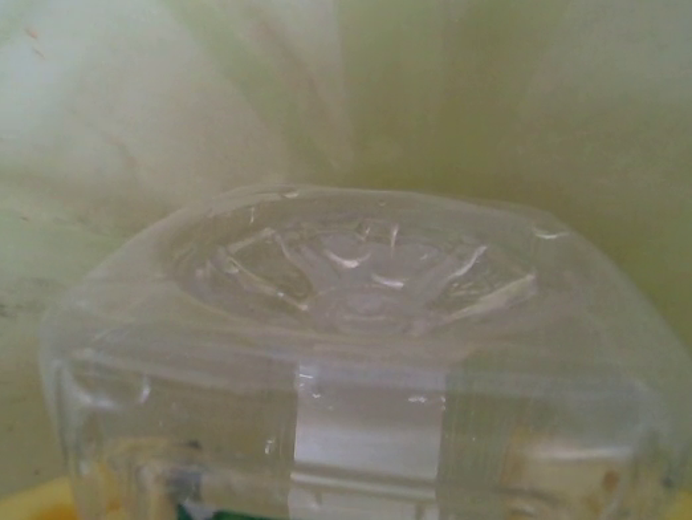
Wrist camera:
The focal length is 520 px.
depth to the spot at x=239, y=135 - 14.4 cm
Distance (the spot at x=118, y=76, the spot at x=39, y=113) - 1.7 cm
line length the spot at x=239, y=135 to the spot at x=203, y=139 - 1.1 cm
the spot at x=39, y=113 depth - 10.0 cm
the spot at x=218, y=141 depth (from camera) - 14.1 cm
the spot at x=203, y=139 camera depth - 13.8 cm
